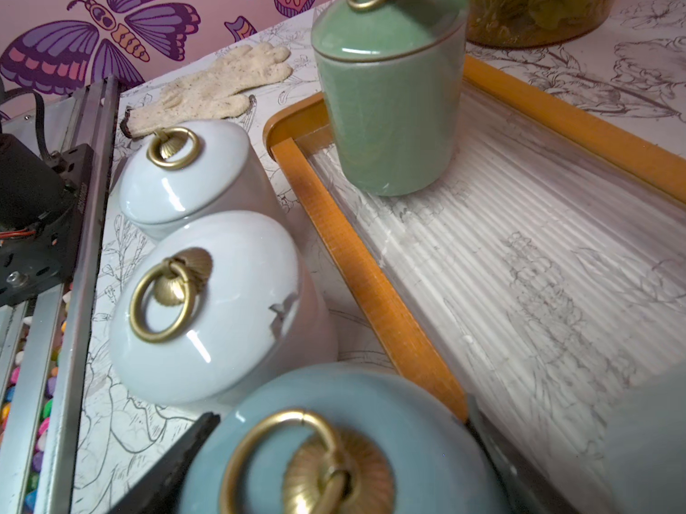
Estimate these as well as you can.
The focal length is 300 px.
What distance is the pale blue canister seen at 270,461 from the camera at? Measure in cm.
I'd say 6.0 cm.
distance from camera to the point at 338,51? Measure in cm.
The depth is 14.6 cm.
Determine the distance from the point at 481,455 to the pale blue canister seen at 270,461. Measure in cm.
Straight line: 4.9 cm.
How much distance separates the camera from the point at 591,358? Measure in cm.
Looks like 14.3 cm.
